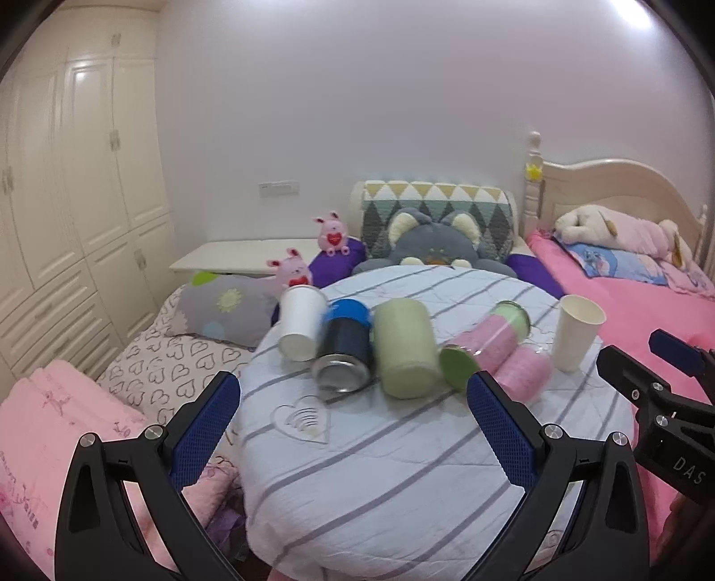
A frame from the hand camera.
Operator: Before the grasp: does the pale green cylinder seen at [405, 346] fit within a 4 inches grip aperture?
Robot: yes
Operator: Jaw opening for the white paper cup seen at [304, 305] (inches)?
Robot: 2.1
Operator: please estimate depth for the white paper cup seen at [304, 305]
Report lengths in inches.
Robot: 14.0
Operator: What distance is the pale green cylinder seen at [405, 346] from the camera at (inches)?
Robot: 10.9
